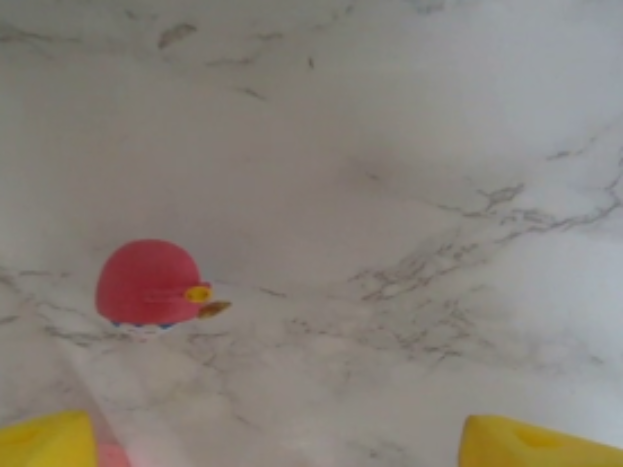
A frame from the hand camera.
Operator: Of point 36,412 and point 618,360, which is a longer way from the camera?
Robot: Point 618,360
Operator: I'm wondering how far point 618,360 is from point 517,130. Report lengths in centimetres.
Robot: 9.3 centimeters
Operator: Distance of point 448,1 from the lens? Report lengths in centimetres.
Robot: 19.2 centimeters
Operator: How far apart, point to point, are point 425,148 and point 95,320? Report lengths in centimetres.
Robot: 13.1 centimeters
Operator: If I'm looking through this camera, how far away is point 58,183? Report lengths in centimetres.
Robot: 16.9 centimeters
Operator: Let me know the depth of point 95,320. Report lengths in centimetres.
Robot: 16.9 centimeters
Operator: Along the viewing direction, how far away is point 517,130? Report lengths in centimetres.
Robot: 19.3 centimeters
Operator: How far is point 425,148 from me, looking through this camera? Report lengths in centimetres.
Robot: 18.8 centimeters
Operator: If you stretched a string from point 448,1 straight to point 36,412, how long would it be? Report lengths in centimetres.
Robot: 20.6 centimeters
